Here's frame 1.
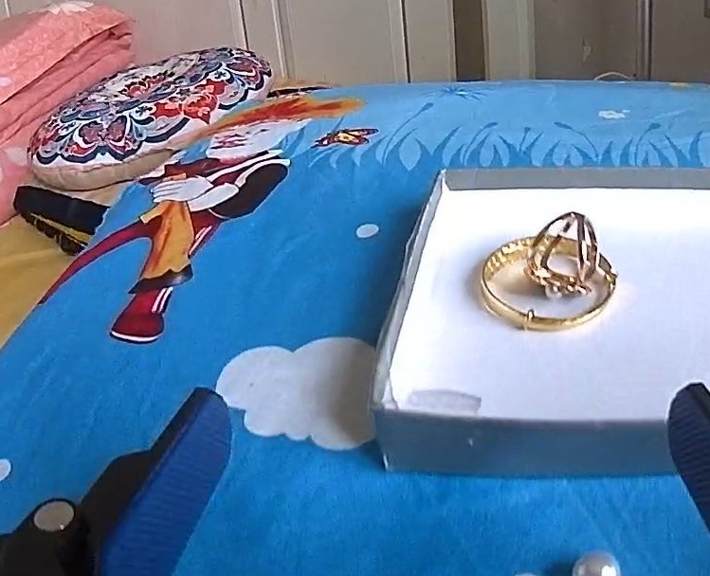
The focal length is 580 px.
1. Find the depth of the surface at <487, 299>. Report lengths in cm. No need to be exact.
25cm
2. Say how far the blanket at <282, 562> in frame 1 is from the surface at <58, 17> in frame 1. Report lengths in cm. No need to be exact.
113cm
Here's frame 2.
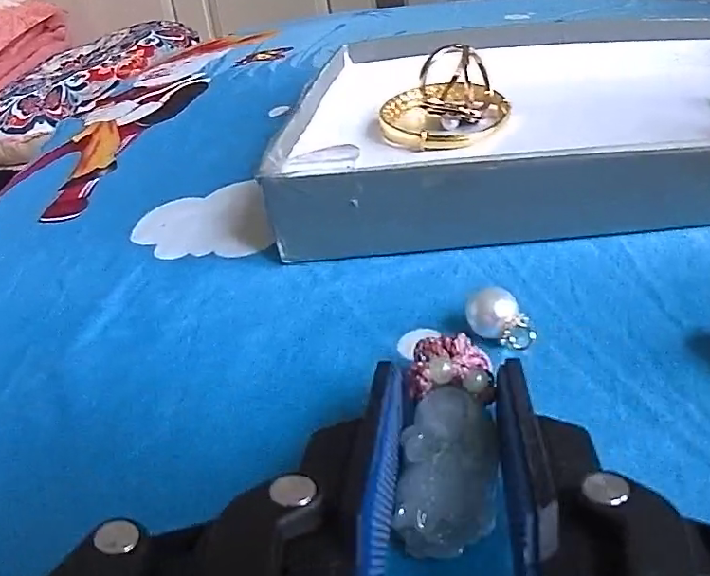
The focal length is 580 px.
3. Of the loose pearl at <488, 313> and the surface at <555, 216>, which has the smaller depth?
The loose pearl at <488, 313>
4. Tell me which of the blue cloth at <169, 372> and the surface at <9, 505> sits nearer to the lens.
The surface at <9, 505>
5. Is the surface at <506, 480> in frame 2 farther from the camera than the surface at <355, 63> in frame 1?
No
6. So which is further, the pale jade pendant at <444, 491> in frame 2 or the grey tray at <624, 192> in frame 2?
The grey tray
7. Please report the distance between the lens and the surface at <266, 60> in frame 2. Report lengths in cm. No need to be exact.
43cm
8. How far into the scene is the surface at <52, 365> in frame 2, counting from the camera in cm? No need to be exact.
18cm
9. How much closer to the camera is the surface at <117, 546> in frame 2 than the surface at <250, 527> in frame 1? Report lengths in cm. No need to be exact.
11cm
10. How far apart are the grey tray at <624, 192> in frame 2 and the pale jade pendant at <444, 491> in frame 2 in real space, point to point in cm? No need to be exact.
11cm
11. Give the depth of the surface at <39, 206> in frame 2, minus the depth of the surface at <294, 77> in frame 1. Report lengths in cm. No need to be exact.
-70cm
